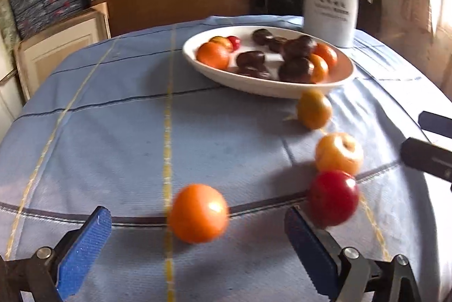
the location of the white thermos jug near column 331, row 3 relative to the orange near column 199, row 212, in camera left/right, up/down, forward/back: 29.2 cm to the right, 35.2 cm up and 19.9 cm forward
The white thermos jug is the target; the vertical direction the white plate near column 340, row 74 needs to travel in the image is up.
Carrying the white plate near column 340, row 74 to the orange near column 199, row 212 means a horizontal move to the left in the frame.
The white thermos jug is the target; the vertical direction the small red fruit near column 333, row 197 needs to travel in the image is up.
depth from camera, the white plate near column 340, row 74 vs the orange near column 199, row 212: farther
